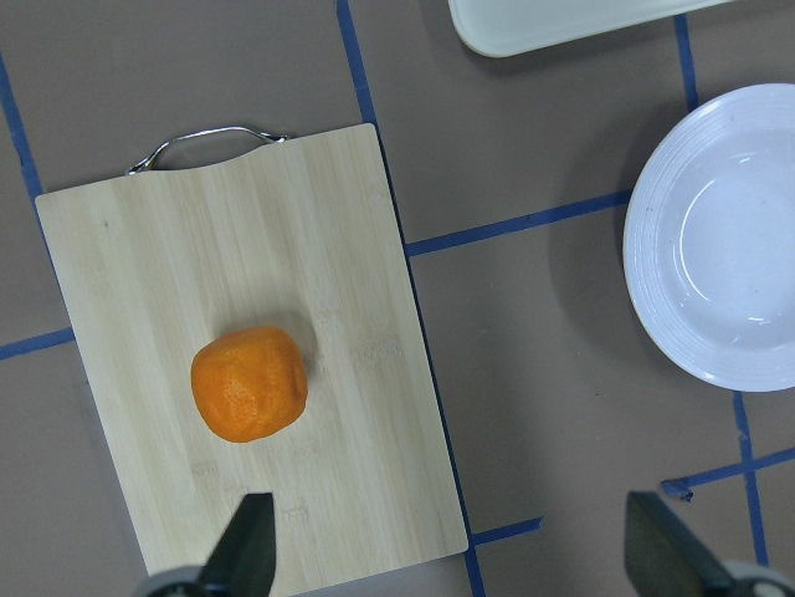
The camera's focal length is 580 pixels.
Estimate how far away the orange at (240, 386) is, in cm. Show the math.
Actual size ≈ 7.0 cm
Edge pixels: (194, 398), (304, 371)
Size in pixels = √((304 − 194)² + (398 − 371)²) = 113 px
Depth = focal length × actual size / size in pixels = 580 × 7.0 / 113 = 35.9 cm
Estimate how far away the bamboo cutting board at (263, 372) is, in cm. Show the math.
Actual size ≈ 24.3 cm
Edge pixels: (98, 410), (421, 336)
Size in pixels = √((421 − 98)² + (410 − 336)²) = 331 px
Depth = focal length × actual size / size in pixels = 580 × 24.3 / 331 = 42.6 cm
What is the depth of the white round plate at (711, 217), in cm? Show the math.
Actual size ≈ 19.9 cm
Edge pixels: (709, 102), (709, 381)
Size in pixels = 381 − 102 = 279 px
Depth = focal length × actual size / size in pixels = 580 × 19.9 / 279 = 41.4 cm
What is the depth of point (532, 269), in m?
0.439
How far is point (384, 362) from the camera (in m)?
0.431
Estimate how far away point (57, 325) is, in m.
0.419
